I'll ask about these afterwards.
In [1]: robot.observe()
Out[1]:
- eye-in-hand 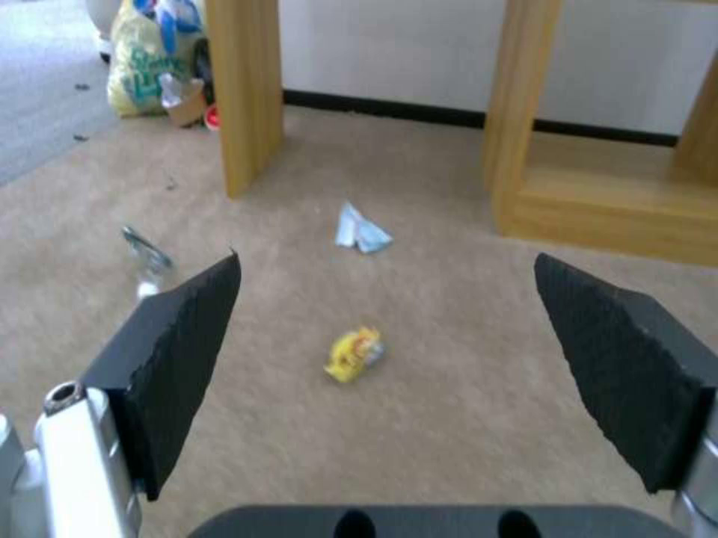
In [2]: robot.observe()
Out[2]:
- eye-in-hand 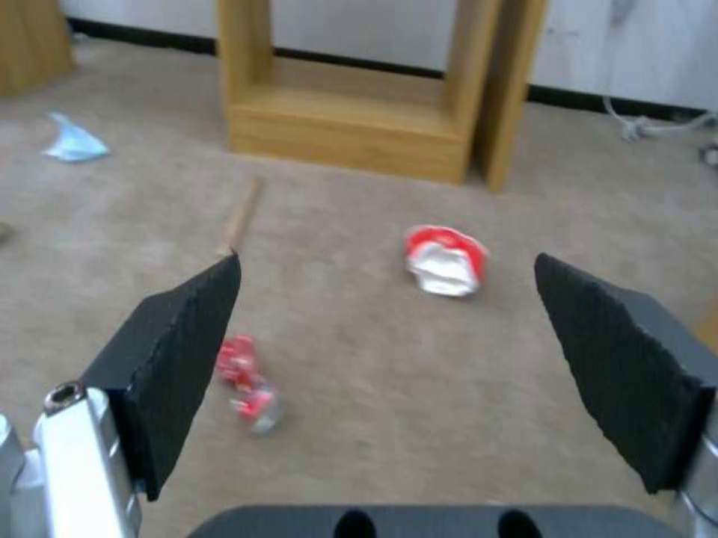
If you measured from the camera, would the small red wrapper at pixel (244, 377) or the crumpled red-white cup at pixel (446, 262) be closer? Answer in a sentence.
That's the small red wrapper.

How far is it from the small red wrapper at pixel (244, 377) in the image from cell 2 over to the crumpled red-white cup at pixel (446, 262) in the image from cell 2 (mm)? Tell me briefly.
Roughly 360 mm.

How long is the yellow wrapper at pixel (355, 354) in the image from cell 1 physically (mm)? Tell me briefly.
Probably 106 mm.

